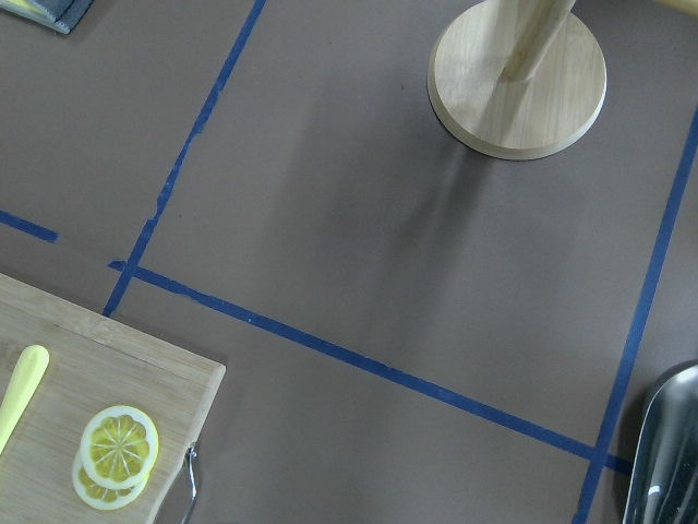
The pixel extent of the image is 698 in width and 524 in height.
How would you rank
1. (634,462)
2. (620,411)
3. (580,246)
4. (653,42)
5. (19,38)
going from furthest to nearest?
(19,38)
(653,42)
(580,246)
(620,411)
(634,462)

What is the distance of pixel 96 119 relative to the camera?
451 mm

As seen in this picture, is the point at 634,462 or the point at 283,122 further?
the point at 283,122

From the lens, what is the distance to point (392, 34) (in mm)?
454

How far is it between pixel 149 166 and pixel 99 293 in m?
0.116

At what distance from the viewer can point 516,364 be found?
39.2cm

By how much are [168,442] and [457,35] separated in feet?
1.337

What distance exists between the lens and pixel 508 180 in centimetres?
42.2

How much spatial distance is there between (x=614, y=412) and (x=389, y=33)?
0.366 meters

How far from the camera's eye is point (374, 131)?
43.6 centimetres

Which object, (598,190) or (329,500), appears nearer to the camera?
(329,500)

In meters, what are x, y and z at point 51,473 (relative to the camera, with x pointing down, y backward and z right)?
(0.160, -0.376, -0.224)

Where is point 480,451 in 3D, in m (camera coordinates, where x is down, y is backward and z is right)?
(0.144, -0.380, 0.098)

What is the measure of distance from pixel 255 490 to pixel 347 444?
77 mm

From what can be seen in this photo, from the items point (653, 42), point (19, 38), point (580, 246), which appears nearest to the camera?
point (580, 246)

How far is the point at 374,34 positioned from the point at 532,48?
142 mm

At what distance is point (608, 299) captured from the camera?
0.398 meters

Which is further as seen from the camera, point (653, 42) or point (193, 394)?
point (653, 42)

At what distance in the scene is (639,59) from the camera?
437 mm

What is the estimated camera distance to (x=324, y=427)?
1.278 feet

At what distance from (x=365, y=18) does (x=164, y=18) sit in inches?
7.39

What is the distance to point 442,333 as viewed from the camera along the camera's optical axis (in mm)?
399

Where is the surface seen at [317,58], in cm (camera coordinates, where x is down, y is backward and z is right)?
(-18.1, -45.3, -2.9)
